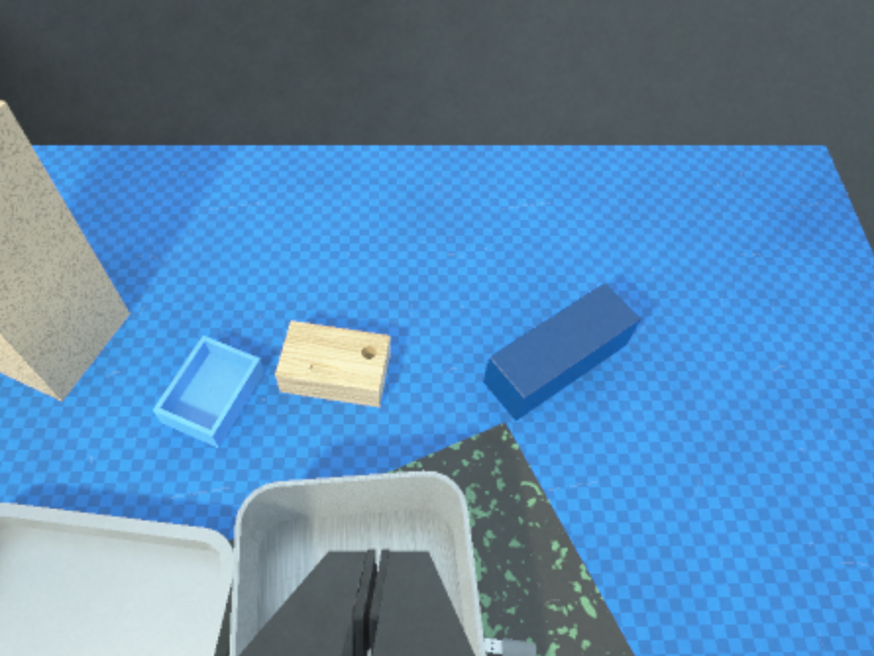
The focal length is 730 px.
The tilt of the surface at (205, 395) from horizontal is 0 deg.
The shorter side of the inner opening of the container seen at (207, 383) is 0.044 m.
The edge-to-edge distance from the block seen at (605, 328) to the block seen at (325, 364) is 0.079 m.
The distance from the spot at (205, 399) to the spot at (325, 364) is 0.101 m.
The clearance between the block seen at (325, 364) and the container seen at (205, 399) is 0.017 m.
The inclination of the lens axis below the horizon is 60 deg.
